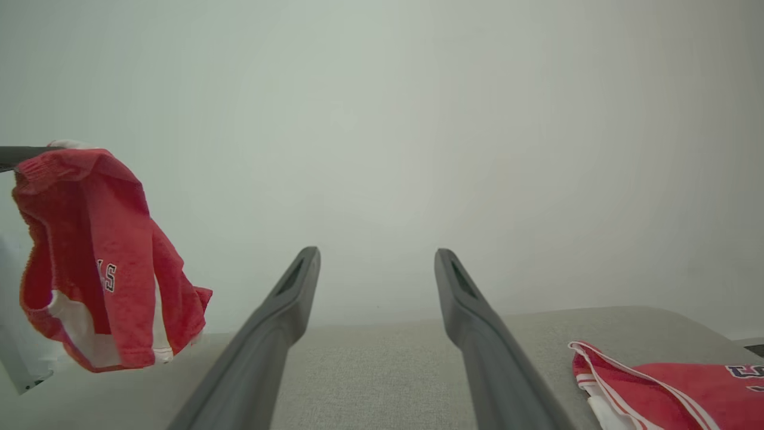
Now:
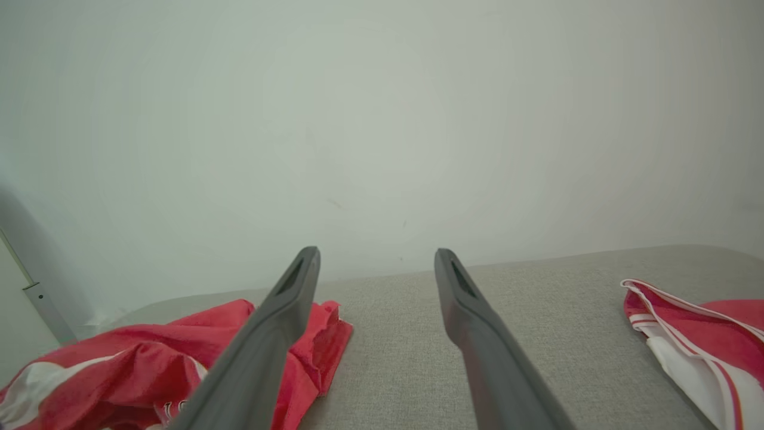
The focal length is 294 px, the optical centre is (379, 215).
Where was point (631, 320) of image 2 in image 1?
[578, 379]
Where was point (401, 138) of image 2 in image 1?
[384, 193]
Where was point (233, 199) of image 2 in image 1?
[217, 239]
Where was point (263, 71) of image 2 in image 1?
[260, 124]
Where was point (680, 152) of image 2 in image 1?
[631, 219]
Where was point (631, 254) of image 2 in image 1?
[584, 315]
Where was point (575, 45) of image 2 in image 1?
[537, 124]
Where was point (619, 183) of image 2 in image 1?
[578, 244]
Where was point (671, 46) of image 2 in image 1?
[619, 130]
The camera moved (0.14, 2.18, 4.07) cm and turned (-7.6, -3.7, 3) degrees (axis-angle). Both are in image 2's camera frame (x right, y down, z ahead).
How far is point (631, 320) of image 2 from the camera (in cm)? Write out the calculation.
Same point in image 1: (578, 379)
Lens distortion: too large to triangulate
Depth by eye ≈ 25.5 cm
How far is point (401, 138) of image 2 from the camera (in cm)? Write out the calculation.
Same point in image 1: (384, 193)
Lens distortion: small
With the camera's turn undone = (384, 193) rotated by (7.6, 3.7, -3) degrees = (401, 152)
Shift in y = 152 − 138 = 14 px
Pixels from centre = 152 − 215 = -63 px
Depth = (focal length × move down − pixels from centre × move ahead) ÷ shift = (294 × 2.18 − (-63) × 4.07) ÷ 14 = (640.92 − (-256.41)) ÷ 14 = 897.33 ÷ 14 = 64.1 cm
